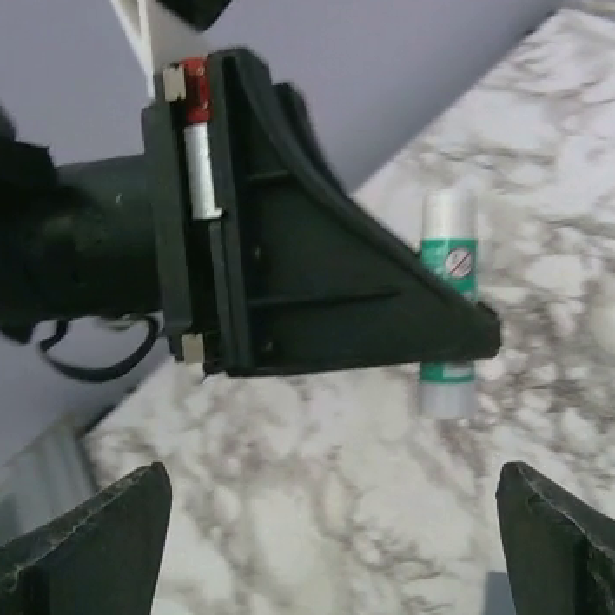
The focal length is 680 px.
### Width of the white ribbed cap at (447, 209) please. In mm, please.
17

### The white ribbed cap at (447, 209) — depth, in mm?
219

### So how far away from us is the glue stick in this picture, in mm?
227

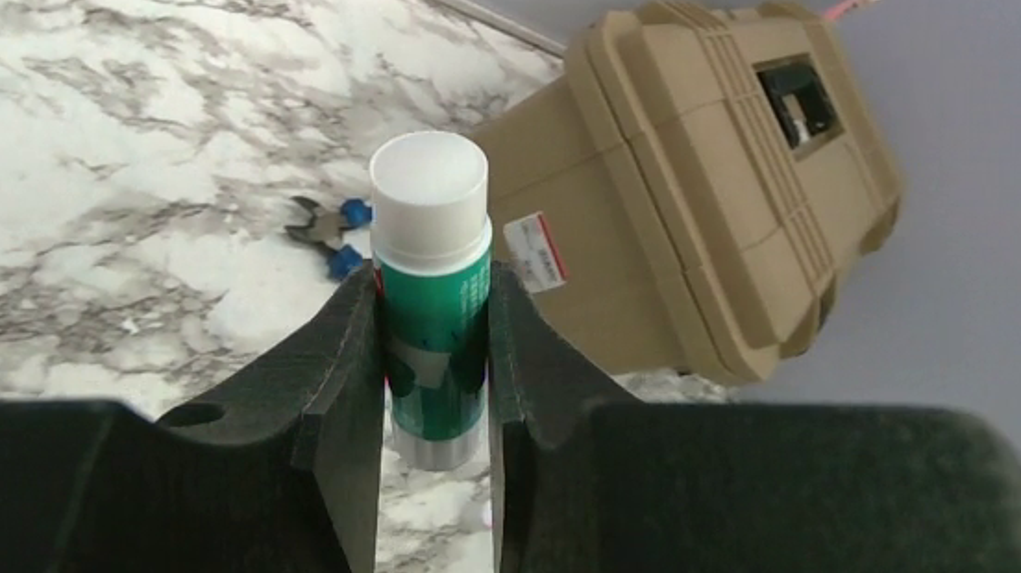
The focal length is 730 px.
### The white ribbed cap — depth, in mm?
107

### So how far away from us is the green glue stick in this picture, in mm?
105

